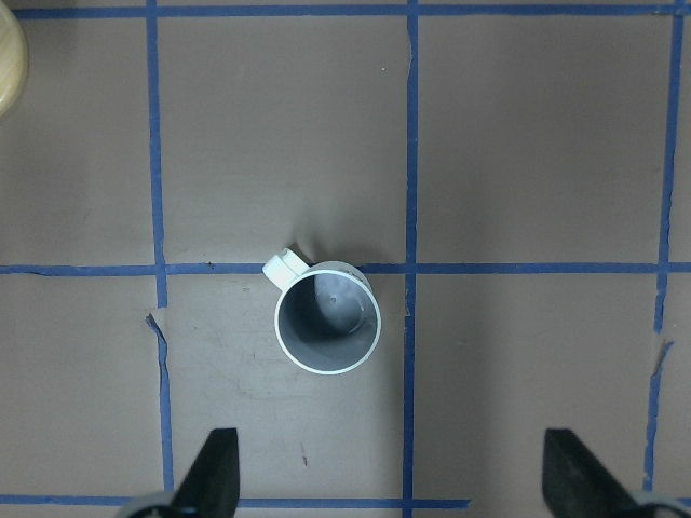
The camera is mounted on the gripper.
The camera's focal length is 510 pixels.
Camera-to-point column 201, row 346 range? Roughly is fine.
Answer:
Close to 49 centimetres.
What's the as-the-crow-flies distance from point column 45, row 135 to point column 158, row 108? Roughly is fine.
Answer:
Around 11 centimetres.
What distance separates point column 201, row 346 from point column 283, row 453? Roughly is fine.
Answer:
Estimated: 14 centimetres.
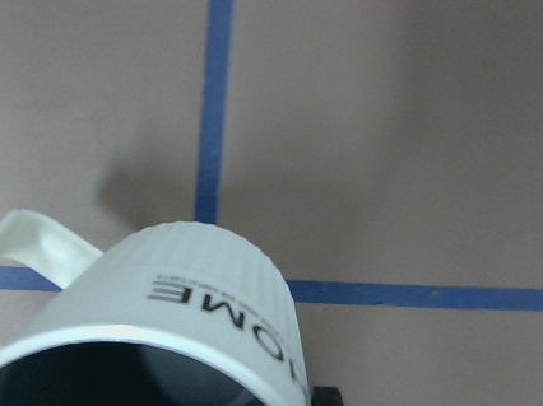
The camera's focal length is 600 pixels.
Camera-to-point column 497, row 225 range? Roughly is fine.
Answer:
Close to 24 centimetres.
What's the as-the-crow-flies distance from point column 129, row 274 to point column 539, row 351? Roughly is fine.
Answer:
Around 19 centimetres.
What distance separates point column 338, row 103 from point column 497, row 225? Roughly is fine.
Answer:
Estimated: 8 centimetres.
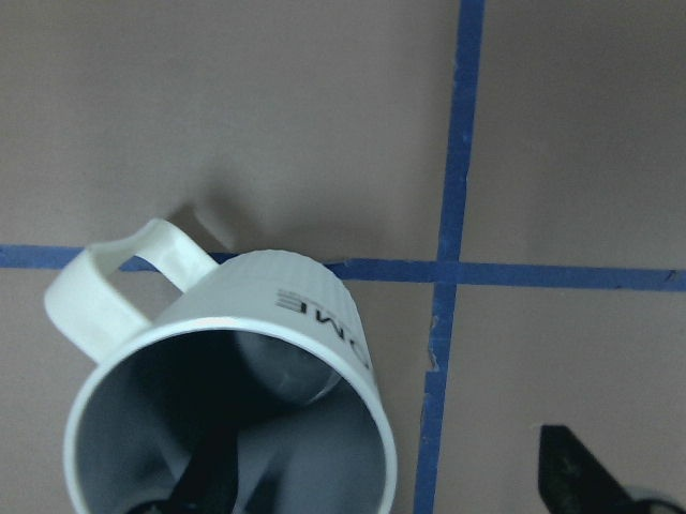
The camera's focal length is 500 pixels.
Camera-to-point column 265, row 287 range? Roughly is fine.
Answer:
Close to 16 centimetres.
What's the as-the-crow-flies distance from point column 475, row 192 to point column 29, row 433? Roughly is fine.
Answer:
Around 24 centimetres.
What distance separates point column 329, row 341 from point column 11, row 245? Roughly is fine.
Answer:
Estimated: 16 centimetres.
